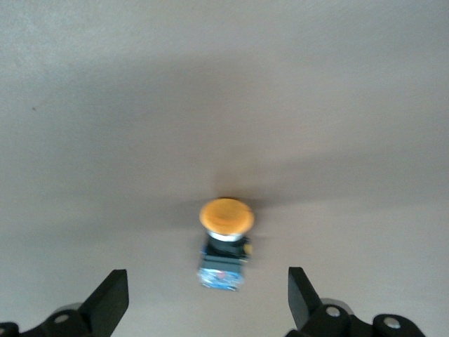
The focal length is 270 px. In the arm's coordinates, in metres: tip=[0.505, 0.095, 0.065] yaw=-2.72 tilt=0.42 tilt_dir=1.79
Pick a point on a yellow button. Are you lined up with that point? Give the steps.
Yellow button: at (225, 215)
Spot straight below the gripper: (217, 226)
Gap right in the picture ≈ 0.005 m
Gap up in the picture ≈ 0.004 m
Picture right, in the arm's axes = (cos(yaw), sin(yaw)) = (cos(-2.72), sin(-2.72)) = (-0.912, -0.409)
Picture up, in the arm's axes = (-sin(yaw), cos(yaw)) = (0.409, -0.912)
Move = gap right * picture right + gap up * picture up = 0.005 * (-0.912, -0.409) + 0.004 * (0.409, -0.912) = (-0.003, -0.006) m
Target = tip + move = (0.505, 0.095) + (-0.003, -0.006) = (0.502, 0.089) m
Length of the move = sqrt((-0.003)^2 + (-0.006)^2) = 0.007 m
Lined up (within 0.02 m)? 0.007 < 0.02, so yes
